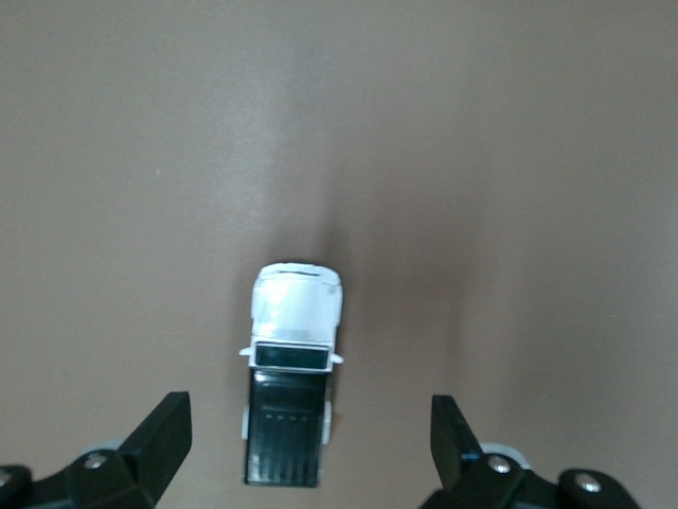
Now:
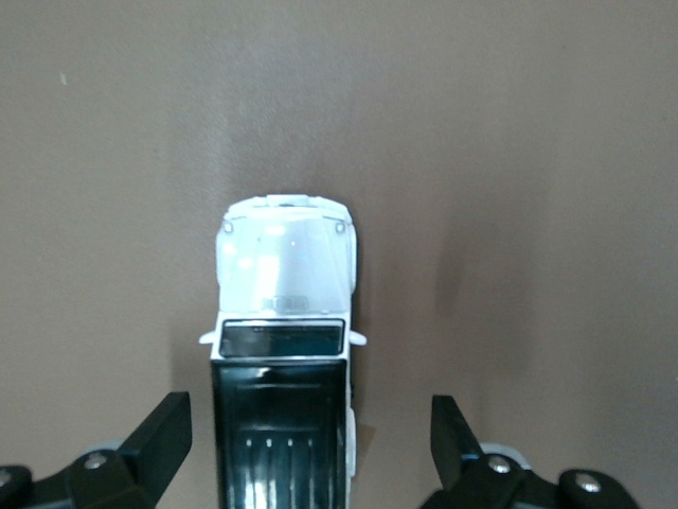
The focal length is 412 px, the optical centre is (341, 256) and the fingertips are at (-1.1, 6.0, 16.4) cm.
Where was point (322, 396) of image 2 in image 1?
[313, 392]
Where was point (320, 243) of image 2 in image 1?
[318, 298]
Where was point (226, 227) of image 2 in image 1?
[259, 283]
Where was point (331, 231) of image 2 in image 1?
[325, 292]
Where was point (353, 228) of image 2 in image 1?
[340, 288]
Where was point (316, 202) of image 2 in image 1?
[318, 270]
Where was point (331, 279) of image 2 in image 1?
[323, 321]
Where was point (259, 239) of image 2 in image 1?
[280, 293]
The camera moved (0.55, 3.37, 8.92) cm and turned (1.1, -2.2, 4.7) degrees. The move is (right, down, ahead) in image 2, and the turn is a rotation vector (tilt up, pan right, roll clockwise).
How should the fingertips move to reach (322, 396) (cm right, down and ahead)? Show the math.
Same point in image 1: (313, 392)
Lens distortion: small
With the camera's turn undone = (313, 392) rotated by (-1.1, 2.2, -4.7) degrees = (340, 402)
Parallax in x = 340 - 322 = 18 px
Pixels from centre = 340 - 341 = -1 px
Depth = (focal length * move right - pixels from centre * move ahead) / parallax = (412 * 0.55 - (-1) * 8.92) / 18 = (226.6 - (-8.92)) / 18 = 235.52 / 18 = 13.1 cm
Right of the camera = (x - centre x) * depth / focal length = (322 - 341) * 13.1 / 412 = -0.6 cm
Down from the camera = (y - centre y) * depth / focal length = (396 - 256) * 13.1 / 412 = 4.5 cm
From the fingertips = (right, down, depth) - fingertips = (-0.6, 4.5, 13.1) - (-1.1, 6.0, 16.4) = (0.5, -1.5, -3.3) cm
Between the fingers? no
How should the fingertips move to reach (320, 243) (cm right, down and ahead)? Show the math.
Same point in image 1: (318, 298)
Lens distortion: small
With the camera's turn undone = (318, 298) rotated by (-1.1, 2.2, -4.7) degrees = (338, 307)
Parallax in y = 307 - 243 = 64 px
Pixels from centre = 307 - 256 = 51 px
Depth = (focal length * move down - pixels from centre * move ahead) / parallax = (412 * 3.37 - 51 * 8.92) / 64 = (1388.44 - 454.92) / 64 = 933.52 / 64 = 14.6 cm
Right of the camera = (x - centre x) * depth / focal length = (320 - 341) * 14.6 / 412 = -0.7 cm
Down from the camera = (y - centre y) * depth / focal length = (243 - 256) * 14.6 / 412 = -0.5 cm
From the fingertips = (right, down, depth) - fingertips = (-0.7, -0.5, 14.6) - (-1.1, 6.0, 16.4) = (0.4, -6.5, -1.8) cm
Between the fingers? no
